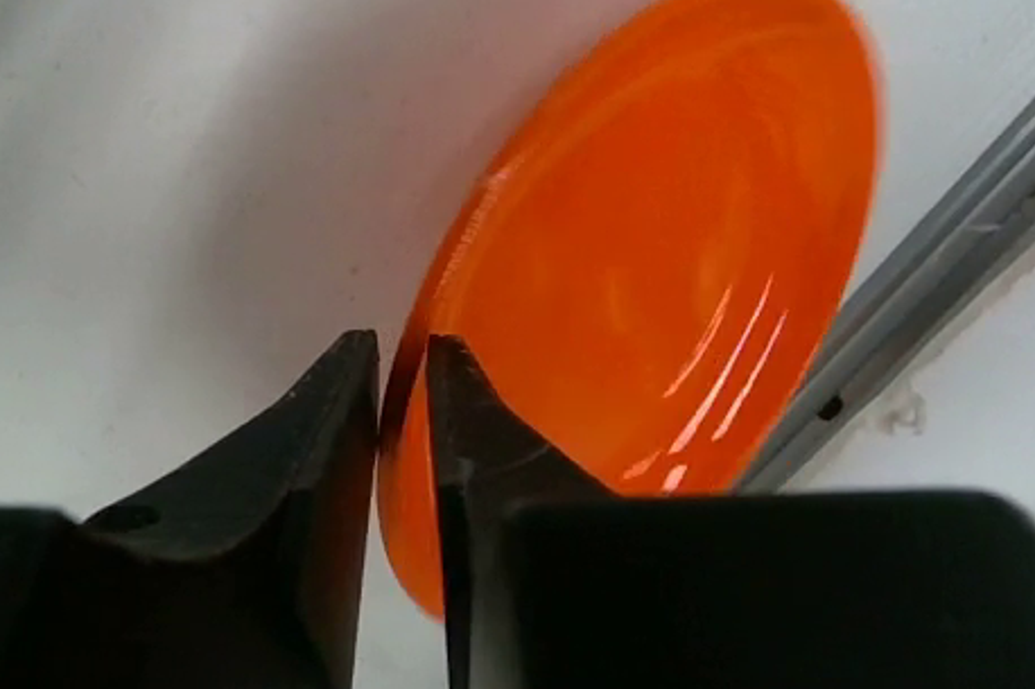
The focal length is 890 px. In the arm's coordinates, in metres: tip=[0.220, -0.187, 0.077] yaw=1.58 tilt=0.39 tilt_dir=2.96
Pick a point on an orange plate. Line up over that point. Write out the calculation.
Orange plate: pixel (674, 247)
Spot straight below the gripper: (384, 187)
Gap right in the image ≈ 0.068 m
Gap up in the image ≈ -0.015 m
Image right, in the arm's axes = (cos(yaw), sin(yaw)) = (cos(1.58), sin(1.58)) = (-0.009, 1.000)
Image up, in the arm's axes = (-sin(yaw), cos(yaw)) = (-1.000, -0.009)
Move = gap right · image right + gap up · image up = 0.068 · (-0.009, 1.000) + (-0.015) · (-1.000, -0.009) = (0.014, 0.068) m
New position = tip + move = (0.220, -0.187) + (0.014, 0.068) = (0.234, -0.119) m
Distance to move = √(0.014² + 0.068²) = 0.069 m
Already lined up (within 0.02 m)? 0.069 ≥ 0.02, so no
